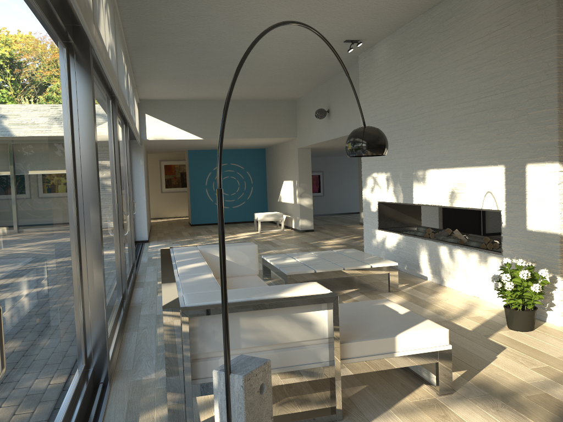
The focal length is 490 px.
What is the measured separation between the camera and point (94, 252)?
9.83 feet

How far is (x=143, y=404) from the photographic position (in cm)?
274

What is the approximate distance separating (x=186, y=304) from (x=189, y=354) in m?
0.24

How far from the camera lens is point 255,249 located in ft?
14.6

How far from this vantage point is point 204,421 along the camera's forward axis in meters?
2.52

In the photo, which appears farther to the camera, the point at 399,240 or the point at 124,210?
the point at 399,240

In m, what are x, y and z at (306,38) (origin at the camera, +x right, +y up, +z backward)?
(0.32, 2.15, -6.32)

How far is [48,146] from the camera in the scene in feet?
7.53

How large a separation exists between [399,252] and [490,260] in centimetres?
181

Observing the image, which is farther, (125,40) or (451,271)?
(125,40)

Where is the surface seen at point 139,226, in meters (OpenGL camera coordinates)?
(-3.04, -0.46, -10.44)

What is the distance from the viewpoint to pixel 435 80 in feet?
17.5

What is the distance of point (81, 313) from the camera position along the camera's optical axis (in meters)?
2.94

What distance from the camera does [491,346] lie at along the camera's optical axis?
3445 mm

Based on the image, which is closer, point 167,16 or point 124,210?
point 167,16

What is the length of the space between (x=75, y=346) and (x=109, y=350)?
17.2 inches

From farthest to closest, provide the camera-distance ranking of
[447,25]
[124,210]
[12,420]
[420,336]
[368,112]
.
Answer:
[368,112] → [124,210] → [447,25] → [420,336] → [12,420]

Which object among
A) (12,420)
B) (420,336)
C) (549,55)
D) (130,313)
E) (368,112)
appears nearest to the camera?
(12,420)

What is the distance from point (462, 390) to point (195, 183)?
472 inches

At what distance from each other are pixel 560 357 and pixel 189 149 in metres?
11.6

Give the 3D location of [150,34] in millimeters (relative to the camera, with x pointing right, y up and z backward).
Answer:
(-1576, 2058, -5884)

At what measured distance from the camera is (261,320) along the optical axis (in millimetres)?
2435

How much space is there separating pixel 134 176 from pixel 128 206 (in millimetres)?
3991
